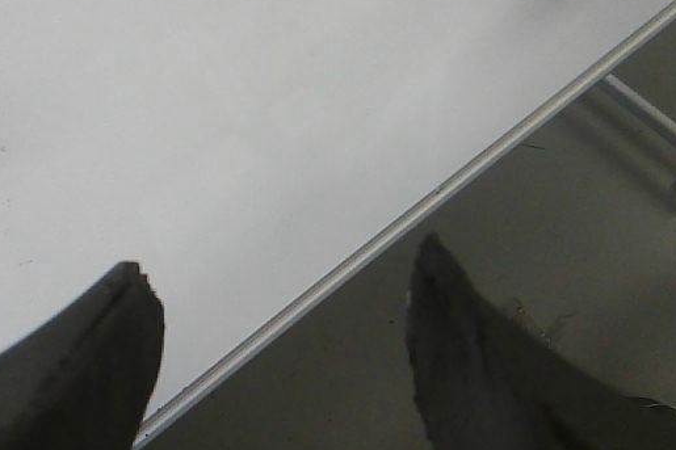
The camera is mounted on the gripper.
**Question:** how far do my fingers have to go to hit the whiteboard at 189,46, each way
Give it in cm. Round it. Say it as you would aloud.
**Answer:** Five centimetres left, then one centimetre up, then twenty-seven centimetres forward

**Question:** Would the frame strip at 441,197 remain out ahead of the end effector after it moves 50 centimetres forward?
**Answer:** No

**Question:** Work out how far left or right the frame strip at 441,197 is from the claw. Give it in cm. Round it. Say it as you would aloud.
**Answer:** Twelve centimetres right

